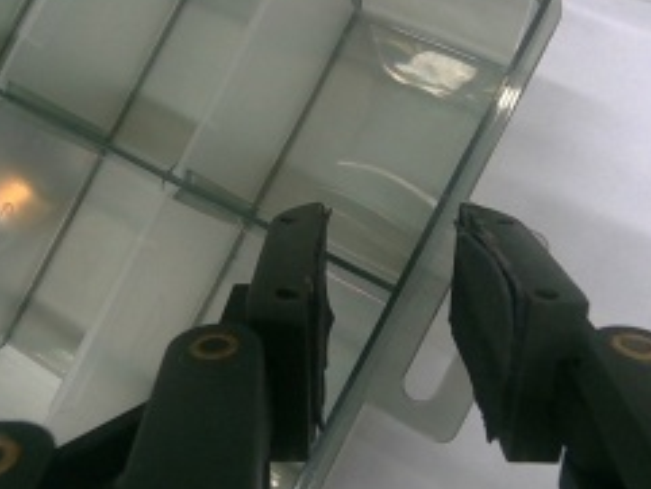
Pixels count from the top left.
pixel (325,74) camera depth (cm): 15.4
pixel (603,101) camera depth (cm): 13.9
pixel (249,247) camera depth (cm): 15.3
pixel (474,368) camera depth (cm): 8.5
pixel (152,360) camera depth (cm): 13.6
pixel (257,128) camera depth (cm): 13.4
